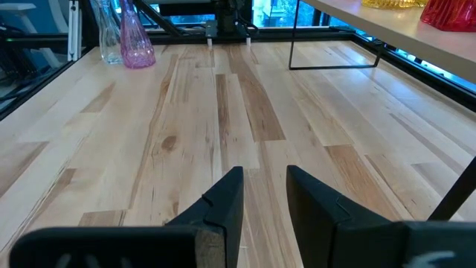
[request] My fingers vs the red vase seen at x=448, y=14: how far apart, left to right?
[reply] Right: 6.7 in
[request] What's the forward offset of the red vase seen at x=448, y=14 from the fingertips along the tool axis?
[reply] Approximately 5.5 in
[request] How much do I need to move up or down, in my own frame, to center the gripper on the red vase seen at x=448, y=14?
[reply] Up: 3.2 in
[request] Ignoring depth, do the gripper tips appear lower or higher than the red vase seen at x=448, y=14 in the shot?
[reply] Lower
